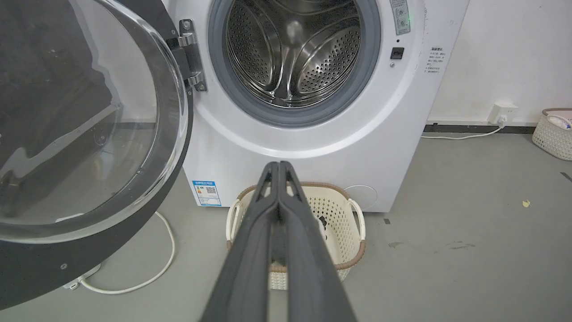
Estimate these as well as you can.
From this vantage point, how far off is point (150, 137)?
(A) 620 mm
(B) 351 mm
Answer: B
Need depth of point (284, 143) from the camera.
(A) 261 mm
(B) 555 mm
(C) 123 mm
Answer: B
distance from point (150, 137) to point (409, 23)?
(A) 492 mm
(B) 245 mm
Answer: A
Which of point (409, 23) or point (414, 282) is the shorter distance from the camera?
(A) point (414, 282)
(B) point (409, 23)
Answer: B
Which is at less depth: point (504, 118) or point (389, 57)?
(A) point (389, 57)
(B) point (504, 118)
Answer: A
